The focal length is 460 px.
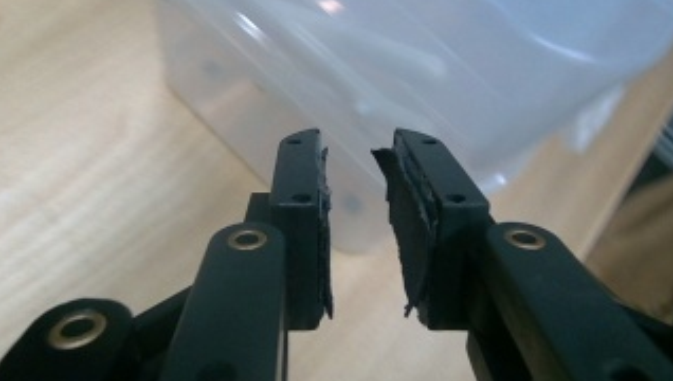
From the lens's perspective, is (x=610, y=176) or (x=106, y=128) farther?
(x=610, y=176)

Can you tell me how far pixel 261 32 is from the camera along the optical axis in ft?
0.536

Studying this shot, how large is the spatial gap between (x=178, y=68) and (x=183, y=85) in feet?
0.037

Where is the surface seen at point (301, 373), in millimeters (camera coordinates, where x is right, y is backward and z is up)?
(-18, -232, -91)

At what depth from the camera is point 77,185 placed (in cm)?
23.7

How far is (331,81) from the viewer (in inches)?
6.15

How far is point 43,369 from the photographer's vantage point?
0.053 meters

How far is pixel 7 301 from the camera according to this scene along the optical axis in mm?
211

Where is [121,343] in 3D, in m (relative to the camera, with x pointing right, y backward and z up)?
(-0.027, -0.057, -0.019)

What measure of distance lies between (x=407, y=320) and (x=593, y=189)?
16.8cm

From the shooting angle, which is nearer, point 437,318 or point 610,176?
point 437,318

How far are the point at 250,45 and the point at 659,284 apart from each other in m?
0.316

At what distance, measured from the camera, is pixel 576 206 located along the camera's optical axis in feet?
1.019

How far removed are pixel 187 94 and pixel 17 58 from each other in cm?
9.9

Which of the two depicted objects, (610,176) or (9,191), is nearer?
(9,191)

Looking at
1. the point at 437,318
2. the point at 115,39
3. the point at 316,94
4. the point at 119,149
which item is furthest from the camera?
the point at 115,39

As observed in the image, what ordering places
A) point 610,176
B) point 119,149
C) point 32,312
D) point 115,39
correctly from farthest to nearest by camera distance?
1. point 610,176
2. point 115,39
3. point 119,149
4. point 32,312

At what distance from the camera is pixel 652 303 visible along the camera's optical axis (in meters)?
0.308

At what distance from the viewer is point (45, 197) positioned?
0.231m

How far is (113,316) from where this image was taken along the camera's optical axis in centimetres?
6.2

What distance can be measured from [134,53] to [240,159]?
0.093 metres

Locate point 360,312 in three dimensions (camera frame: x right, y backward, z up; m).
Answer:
(0.013, -0.250, -0.065)

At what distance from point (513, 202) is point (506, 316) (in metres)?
0.247
